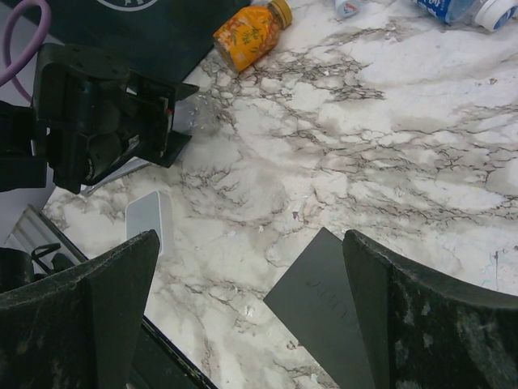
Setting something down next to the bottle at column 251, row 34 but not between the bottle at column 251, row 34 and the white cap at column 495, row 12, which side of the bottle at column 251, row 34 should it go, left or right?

left

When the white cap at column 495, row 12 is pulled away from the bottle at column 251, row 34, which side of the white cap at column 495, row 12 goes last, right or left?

left

